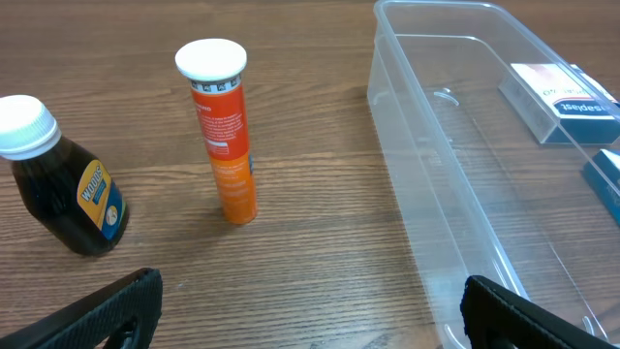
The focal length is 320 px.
Looking through the wrist camera, the vertical separation between the gripper's forward line and the white cap @ column 29, row 125 is 26 millimeters up.
From the hand's current position, the white cap @ column 29, row 125 is to the left.
Only counting the approach direction, the white cap @ column 29, row 125 is forward of the fingertip plane by 80 millimeters.
